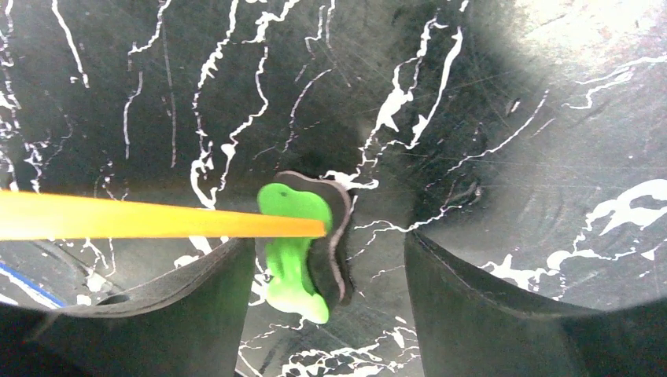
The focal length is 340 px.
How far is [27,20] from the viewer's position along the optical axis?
0.16 meters

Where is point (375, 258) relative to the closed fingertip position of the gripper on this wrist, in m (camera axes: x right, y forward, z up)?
(0.028, 0.017, -0.015)

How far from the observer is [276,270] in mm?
157

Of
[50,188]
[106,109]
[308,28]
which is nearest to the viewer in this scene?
[308,28]

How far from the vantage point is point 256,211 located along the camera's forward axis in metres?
0.17

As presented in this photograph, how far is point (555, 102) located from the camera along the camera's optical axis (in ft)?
0.36

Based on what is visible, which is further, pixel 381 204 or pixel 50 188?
pixel 50 188

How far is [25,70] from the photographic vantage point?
17.4cm

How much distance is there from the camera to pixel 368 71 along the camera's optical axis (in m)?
0.12

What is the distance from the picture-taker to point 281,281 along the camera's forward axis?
159mm

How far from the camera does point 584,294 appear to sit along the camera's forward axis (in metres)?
0.14

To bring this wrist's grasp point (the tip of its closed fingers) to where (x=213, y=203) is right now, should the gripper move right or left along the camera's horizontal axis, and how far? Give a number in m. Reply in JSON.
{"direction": "left", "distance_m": 0.056}

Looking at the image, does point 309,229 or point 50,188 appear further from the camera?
point 50,188

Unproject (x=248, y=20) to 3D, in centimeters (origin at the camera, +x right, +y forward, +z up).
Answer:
(-3.2, 12.6, 6.4)

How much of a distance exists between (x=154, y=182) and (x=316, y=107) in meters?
0.11

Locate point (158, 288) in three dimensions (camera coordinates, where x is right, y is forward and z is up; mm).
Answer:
(-43, 83, -24)

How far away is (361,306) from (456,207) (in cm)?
8.3

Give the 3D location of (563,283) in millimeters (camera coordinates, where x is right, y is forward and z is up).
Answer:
(96, 142, -38)

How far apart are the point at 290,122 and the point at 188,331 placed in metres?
0.09

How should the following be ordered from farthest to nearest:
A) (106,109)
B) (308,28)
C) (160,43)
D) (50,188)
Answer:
1. (50,188)
2. (106,109)
3. (160,43)
4. (308,28)

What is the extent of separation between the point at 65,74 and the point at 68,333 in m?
0.17

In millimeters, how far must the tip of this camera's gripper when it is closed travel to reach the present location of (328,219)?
8

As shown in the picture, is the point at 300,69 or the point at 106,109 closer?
the point at 300,69

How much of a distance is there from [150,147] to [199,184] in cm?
3.1

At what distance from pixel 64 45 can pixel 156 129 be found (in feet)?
0.18

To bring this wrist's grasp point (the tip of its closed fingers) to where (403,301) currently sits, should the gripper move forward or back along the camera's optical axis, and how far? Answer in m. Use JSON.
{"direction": "forward", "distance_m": 0.026}

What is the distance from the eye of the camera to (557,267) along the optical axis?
13.9 cm
